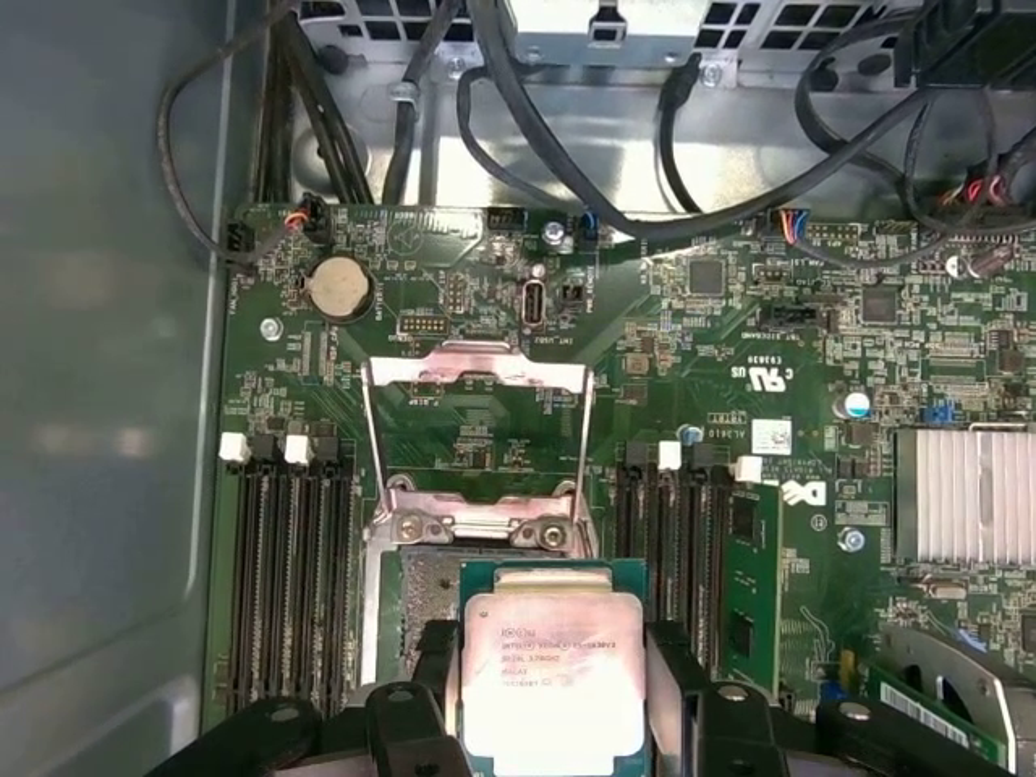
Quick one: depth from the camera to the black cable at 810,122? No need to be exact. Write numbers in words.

eight inches

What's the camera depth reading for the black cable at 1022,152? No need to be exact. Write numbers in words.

eight inches

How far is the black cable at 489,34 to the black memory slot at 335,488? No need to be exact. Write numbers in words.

six inches

